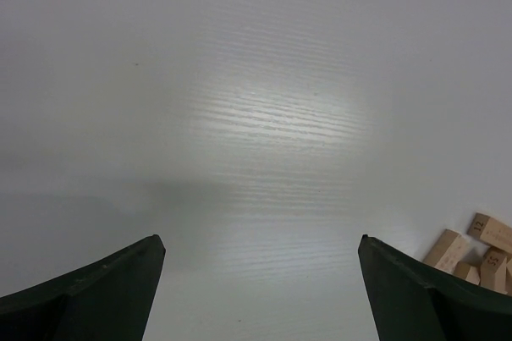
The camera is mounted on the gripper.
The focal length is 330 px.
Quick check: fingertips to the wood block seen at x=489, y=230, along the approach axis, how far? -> 11 cm
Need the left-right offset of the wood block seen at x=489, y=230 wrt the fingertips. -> Right 22 cm
